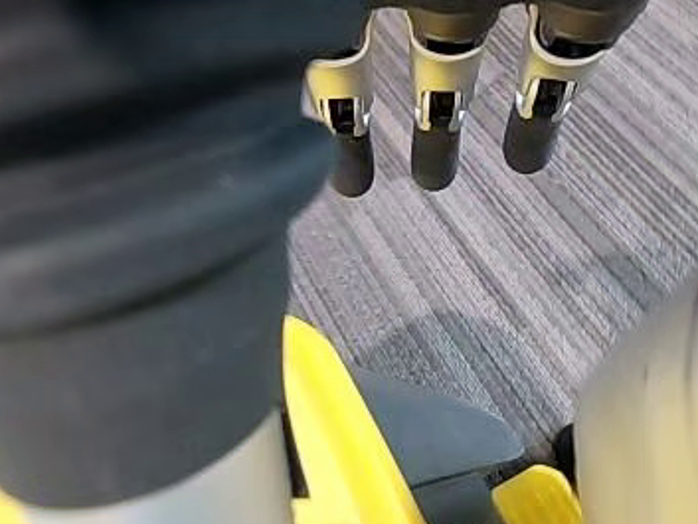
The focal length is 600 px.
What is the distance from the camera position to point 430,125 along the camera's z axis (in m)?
0.161

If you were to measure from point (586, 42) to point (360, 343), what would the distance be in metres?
0.592

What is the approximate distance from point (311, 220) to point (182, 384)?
703 millimetres

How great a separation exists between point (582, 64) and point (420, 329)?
53.8 centimetres

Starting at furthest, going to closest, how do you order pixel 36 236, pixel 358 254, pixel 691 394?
pixel 358 254
pixel 691 394
pixel 36 236

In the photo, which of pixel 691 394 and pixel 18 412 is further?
pixel 691 394

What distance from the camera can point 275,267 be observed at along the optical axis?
0.208 ft

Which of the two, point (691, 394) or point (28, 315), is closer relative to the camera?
point (28, 315)

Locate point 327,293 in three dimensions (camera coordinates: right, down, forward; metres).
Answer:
(-0.025, 0.037, 0.727)

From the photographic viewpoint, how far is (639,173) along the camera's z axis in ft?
1.834

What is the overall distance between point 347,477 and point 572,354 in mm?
412

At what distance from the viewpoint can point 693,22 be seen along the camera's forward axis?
1.828ft

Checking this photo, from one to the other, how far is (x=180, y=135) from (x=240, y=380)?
2.5 centimetres

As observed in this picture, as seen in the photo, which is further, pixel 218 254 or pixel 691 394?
pixel 691 394

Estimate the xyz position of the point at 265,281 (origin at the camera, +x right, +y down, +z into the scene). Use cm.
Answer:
(-0.8, 0.2, 6.2)

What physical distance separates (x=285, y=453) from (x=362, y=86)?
0.309 feet

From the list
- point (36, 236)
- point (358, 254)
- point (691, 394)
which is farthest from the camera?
point (358, 254)

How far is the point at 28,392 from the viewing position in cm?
5.4

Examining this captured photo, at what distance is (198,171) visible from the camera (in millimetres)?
52

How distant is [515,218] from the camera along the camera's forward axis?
617 millimetres

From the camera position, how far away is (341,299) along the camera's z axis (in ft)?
2.344

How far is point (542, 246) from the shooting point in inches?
23.51

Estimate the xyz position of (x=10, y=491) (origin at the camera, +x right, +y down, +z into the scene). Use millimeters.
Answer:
(-32, 22, 62)
